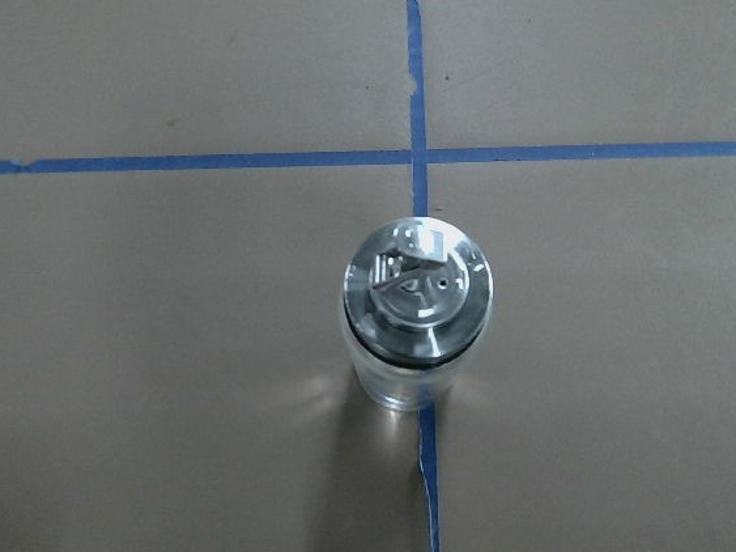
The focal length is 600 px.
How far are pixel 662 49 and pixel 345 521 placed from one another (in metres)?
0.376

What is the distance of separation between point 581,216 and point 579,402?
11.8 centimetres

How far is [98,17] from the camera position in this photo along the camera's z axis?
0.435 metres

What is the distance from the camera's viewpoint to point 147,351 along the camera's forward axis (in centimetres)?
37.3

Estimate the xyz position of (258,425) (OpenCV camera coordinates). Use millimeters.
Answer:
(-66, 90, 360)

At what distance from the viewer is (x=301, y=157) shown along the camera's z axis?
15.93 inches

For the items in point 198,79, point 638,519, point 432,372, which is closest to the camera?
point 432,372

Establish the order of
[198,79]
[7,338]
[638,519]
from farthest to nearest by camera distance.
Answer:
[198,79]
[7,338]
[638,519]

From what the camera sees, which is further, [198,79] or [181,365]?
[198,79]

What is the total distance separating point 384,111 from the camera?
41.2 cm

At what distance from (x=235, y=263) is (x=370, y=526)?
0.588ft

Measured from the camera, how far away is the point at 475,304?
0.206 meters

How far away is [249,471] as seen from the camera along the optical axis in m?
0.354

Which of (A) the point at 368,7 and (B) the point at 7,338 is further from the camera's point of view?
(A) the point at 368,7

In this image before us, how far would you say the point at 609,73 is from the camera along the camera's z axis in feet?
1.366

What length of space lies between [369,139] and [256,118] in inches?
3.08

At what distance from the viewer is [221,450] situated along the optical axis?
0.357 meters

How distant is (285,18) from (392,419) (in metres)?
0.287

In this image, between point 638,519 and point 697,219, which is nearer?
point 638,519

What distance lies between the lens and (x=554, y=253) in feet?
1.261

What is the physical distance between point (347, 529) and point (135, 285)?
0.650 ft

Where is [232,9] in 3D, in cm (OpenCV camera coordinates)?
(-9.7, -19.0, 43.5)

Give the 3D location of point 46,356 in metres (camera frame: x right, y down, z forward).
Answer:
(-0.199, 0.050, 0.373)
